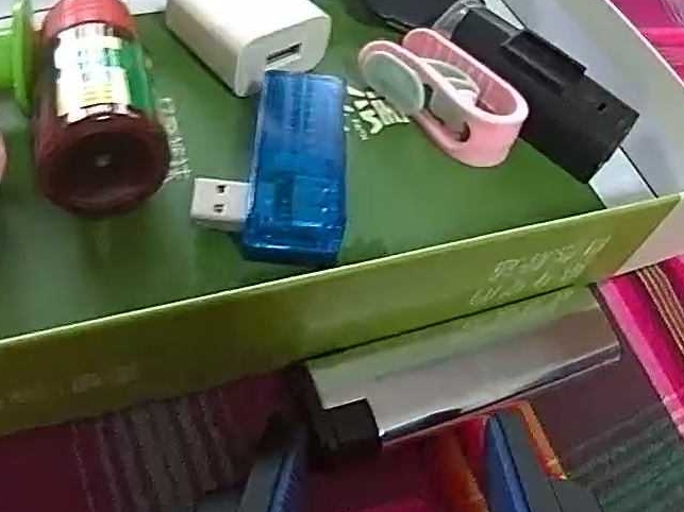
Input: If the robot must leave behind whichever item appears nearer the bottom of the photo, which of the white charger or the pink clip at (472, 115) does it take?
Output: the white charger
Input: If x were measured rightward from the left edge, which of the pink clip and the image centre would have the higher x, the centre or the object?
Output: the object
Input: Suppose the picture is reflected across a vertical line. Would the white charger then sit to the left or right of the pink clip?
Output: right
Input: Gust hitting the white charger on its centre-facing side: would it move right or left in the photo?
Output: left
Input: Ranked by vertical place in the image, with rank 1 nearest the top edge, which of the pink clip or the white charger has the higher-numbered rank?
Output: the pink clip
